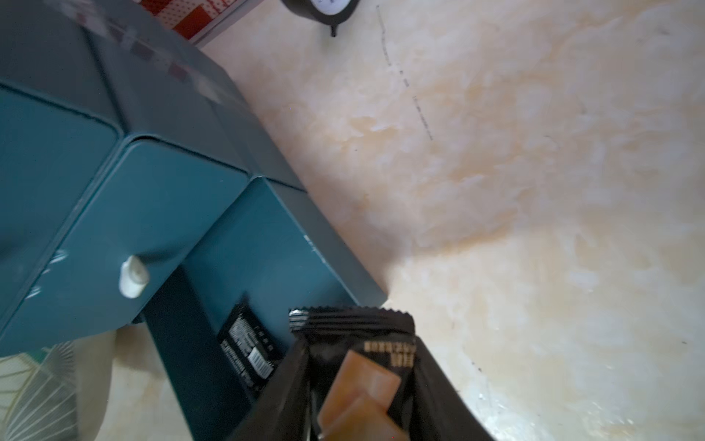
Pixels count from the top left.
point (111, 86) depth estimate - 12.0 centimetres
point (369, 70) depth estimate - 24.5 centimetres
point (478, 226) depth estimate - 19.3 centimetres
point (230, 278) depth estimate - 27.7 centimetres
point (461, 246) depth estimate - 19.6 centimetres
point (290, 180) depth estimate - 22.8 centimetres
